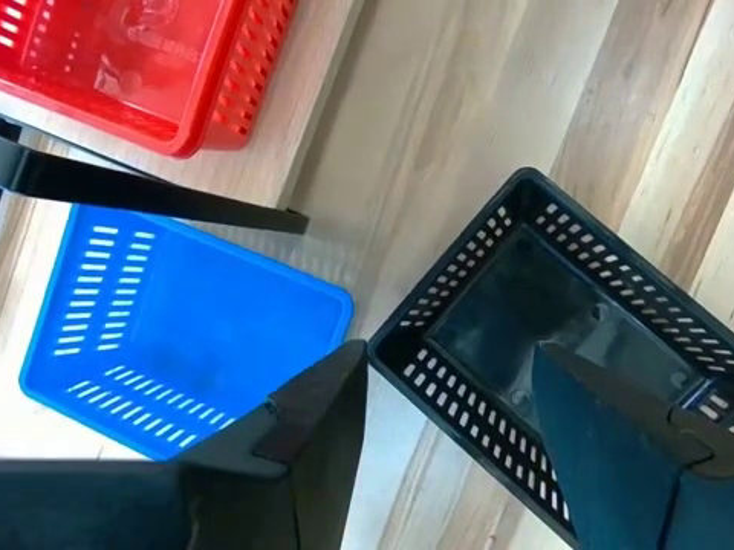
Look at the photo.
The off-center distance of the red basket at column 152, row 67 from the gripper centerline is 141 mm left.
With respect to the fingers, the black basket at column 539, row 277 is located on the right.
Along the gripper's pointing direction, the blue basket at column 185, row 323 lies ahead of the fingertips by 176 mm.
The red basket at column 152, row 67 sits 244 mm from the camera.
The black basket at column 539, row 277 lies ahead of the gripper tips, along the gripper axis, by 155 mm.
The horizontal offset in the image from the tool tip to the blue basket at column 185, row 323 is 150 mm left.
